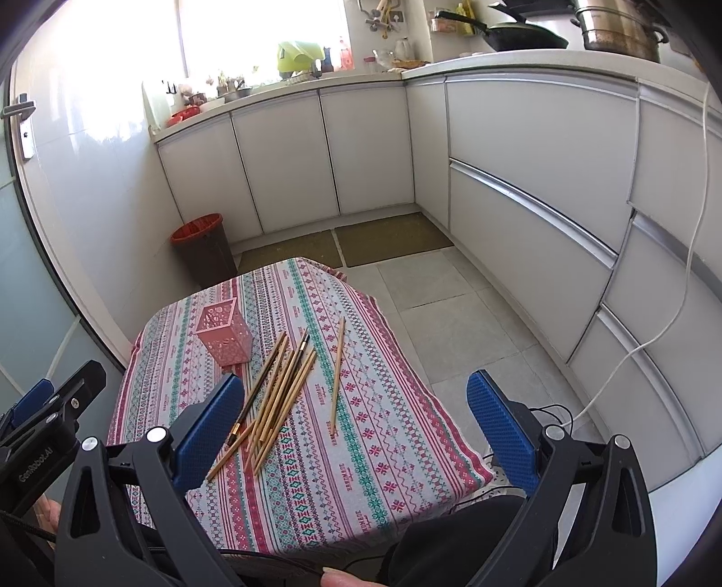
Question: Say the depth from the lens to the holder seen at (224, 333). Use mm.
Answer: 432 millimeters

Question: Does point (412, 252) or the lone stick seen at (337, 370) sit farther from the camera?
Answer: point (412, 252)

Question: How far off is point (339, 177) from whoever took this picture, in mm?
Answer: 1248 millimeters

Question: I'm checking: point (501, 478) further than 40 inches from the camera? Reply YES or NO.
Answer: NO

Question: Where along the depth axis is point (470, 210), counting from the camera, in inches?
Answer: 34.6 inches

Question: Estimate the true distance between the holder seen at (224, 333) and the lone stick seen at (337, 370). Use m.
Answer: 0.202 meters

